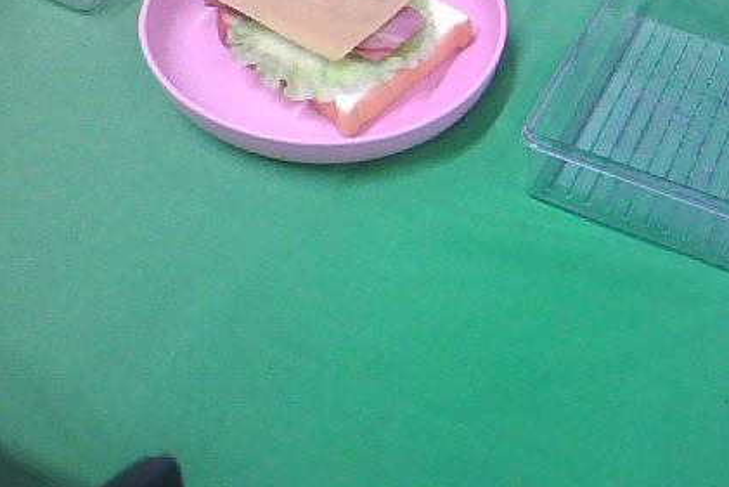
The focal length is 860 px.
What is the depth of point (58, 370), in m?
0.389
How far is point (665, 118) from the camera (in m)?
0.501
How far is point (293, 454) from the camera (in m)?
0.370
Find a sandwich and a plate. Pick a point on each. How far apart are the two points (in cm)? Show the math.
Sandwich: at (335, 32), depth: about 47.9 cm
Plate: at (208, 84), depth: about 48.6 cm
Offset across the image: about 7.7 cm
Depth offset = 48.6 - 47.9 = 0.7 cm
Distance = sqrt(offset across the image^2 + depth offset^2) = sqrt(7.7^2 + 0.7^2) = 7.7 cm
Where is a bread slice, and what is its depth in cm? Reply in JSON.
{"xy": [350, 111], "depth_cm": 46.3}
